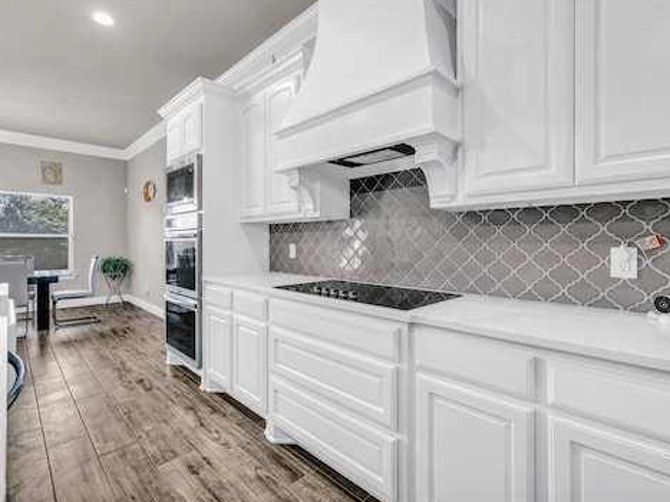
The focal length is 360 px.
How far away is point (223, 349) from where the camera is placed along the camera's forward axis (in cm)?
260

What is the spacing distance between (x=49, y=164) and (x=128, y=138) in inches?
53.0

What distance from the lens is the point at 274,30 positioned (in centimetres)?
283

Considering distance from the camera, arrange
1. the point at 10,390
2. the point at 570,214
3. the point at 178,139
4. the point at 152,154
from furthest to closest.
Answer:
the point at 152,154, the point at 178,139, the point at 570,214, the point at 10,390

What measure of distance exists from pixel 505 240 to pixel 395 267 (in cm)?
68

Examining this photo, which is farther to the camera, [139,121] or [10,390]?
[139,121]

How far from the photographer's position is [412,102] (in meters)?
1.56

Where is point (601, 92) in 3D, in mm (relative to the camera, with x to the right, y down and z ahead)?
(914, -546, 1289)

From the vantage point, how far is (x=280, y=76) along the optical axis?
2594mm

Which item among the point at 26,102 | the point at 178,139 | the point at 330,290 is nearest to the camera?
the point at 330,290

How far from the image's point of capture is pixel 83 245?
234 inches

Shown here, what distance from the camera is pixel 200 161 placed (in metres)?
2.90

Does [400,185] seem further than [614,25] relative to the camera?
Yes

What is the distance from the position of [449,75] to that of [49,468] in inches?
109

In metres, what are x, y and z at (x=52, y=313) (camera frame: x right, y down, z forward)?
(-4.16, 0.92, 5.13)

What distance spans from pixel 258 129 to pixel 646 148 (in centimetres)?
235

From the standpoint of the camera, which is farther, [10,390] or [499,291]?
[499,291]

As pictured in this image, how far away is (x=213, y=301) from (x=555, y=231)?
7.36 feet

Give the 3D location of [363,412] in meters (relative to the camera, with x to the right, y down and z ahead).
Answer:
(0.13, 0.73, 1.65)

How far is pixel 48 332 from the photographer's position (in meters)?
4.47

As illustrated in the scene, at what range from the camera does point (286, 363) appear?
2048 millimetres

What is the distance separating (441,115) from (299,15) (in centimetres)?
173

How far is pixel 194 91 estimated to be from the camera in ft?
9.74
